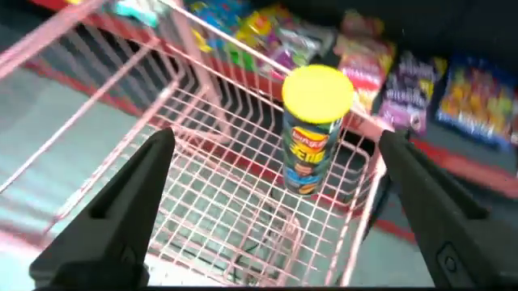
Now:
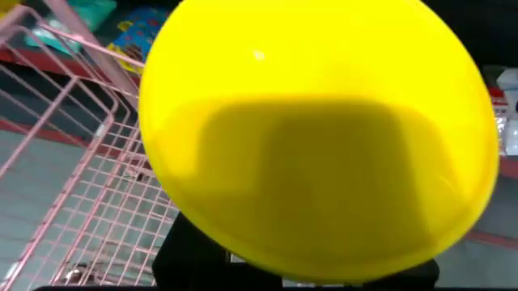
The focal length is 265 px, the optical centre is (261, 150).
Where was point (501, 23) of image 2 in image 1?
out of view
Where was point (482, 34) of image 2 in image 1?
out of view
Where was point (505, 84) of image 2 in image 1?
out of view
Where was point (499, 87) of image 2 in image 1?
out of view
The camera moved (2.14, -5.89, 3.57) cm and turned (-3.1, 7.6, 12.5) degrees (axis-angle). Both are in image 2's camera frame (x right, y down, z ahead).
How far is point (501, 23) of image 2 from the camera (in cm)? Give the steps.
Match in image 1: out of view, so can't triangulate
Depth ≈ 65.8 cm
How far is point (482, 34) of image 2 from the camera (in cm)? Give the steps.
Match in image 1: out of view, so can't triangulate
Depth ≈ 68.5 cm
